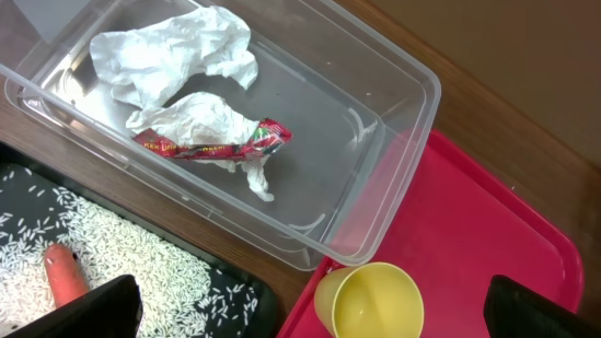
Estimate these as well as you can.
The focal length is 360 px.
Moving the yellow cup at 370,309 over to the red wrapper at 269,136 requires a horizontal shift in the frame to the left.
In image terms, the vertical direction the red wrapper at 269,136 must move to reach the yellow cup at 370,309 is down.
